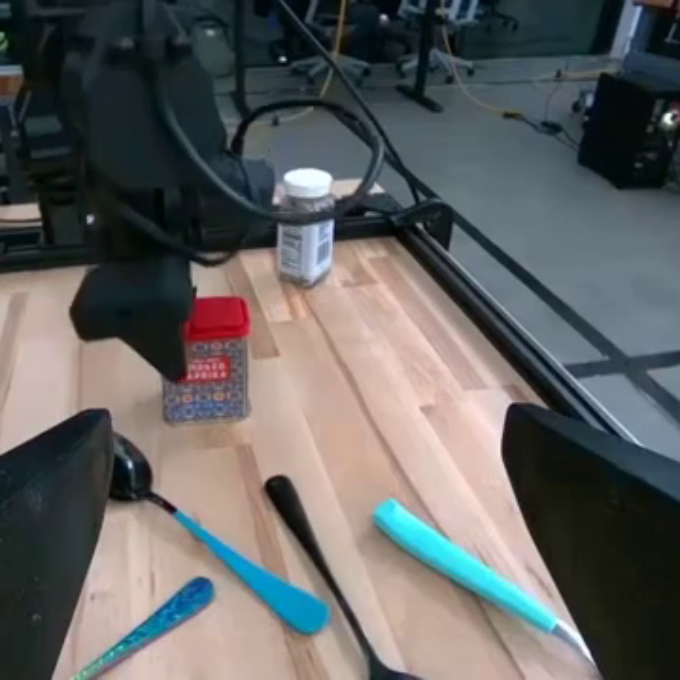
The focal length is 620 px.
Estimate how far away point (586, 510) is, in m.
0.091
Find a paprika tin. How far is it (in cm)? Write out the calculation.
Pixel: (206, 397)
Endpoints: (206, 299), (206, 422)
Size in the image = 422 - 299 = 123 px
Actual size ≈ 9.0 cm
Depth = focal length × actual size / size in the image = 620 × 9.0 / 123 = 45.4 cm
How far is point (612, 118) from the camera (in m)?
3.196
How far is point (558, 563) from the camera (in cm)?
10.1
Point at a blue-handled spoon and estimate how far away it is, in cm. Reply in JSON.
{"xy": [299, 607], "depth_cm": 32.8}
